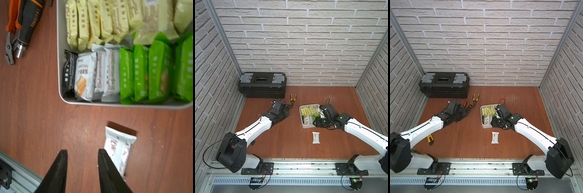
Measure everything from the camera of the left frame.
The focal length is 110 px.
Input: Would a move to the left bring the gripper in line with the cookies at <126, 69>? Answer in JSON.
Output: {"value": false}
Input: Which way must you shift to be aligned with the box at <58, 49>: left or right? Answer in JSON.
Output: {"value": "left"}
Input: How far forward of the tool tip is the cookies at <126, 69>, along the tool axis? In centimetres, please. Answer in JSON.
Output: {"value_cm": 9.0}
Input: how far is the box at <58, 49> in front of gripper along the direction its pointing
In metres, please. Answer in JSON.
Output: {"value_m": 0.142}
